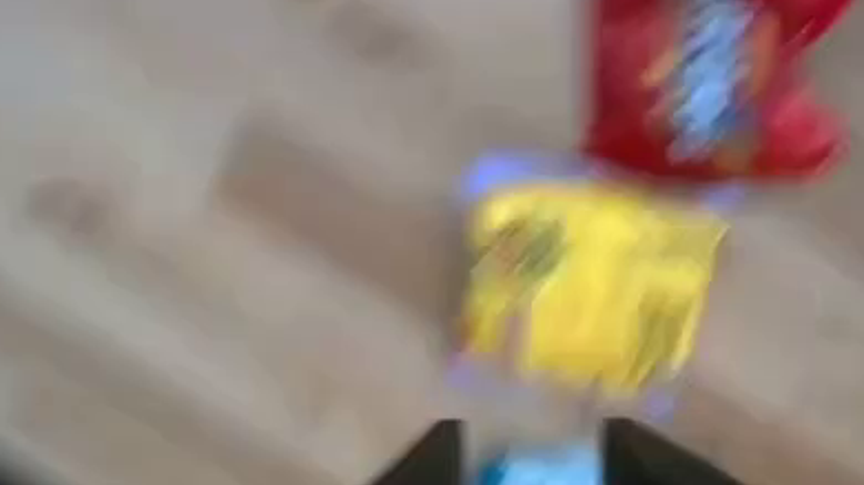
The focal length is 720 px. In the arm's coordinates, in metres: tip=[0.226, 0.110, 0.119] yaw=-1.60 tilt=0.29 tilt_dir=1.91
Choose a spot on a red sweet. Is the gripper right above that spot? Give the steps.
Red sweet: pixel (716, 38)
Spot straight below the gripper: (621, 209)
Gap right in the image ≈ 0.021 m
Gap up in the image ≈ 0.050 m
Image right, in the arm's axes = (cos(yaw), sin(yaw)) = (cos(-1.60), sin(-1.60)) = (-0.029, -1.000)
Image up, in the arm's axes = (-sin(yaw), cos(yaw)) = (1.000, -0.029)
Move = gap right × image right + gap up × image up = 0.021 × (-0.029, -1.000) + 0.050 × (1.000, -0.029) = (0.049, -0.022) m
Target = tip + move = (0.226, 0.110) + (0.049, -0.022) = (0.275, 0.088) m
Distance to move = √(0.049² + (-0.022)²) = 0.054 m
Lined up (within 0.02 m)? 0.054 ≥ 0.02, so no
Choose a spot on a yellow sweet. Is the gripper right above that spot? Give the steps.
Yellow sweet: pixel (590, 293)
Spot straight below the gripper: (621, 209)
Gap right in the image ≈ -0.007 m
Gap up in the image ≈ -0.027 m
Image right, in the arm's axes = (cos(yaw), sin(yaw)) = (cos(-1.60), sin(-1.60)) = (-0.029, -1.000)
Image up, in the arm's axes = (-sin(yaw), cos(yaw)) = (1.000, -0.029)
Move = gap right × image right + gap up × image up = -0.007 × (-0.029, -1.000) + (-0.027) × (1.000, -0.029) = (-0.027, 0.008) m
Target = tip + move = (0.226, 0.110) + (-0.027, 0.008) = (0.199, 0.118) m
Distance to move = √((-0.027)² + 0.008²) = 0.028 m
Lined up (within 0.02 m)? 0.028 ≥ 0.02, so no
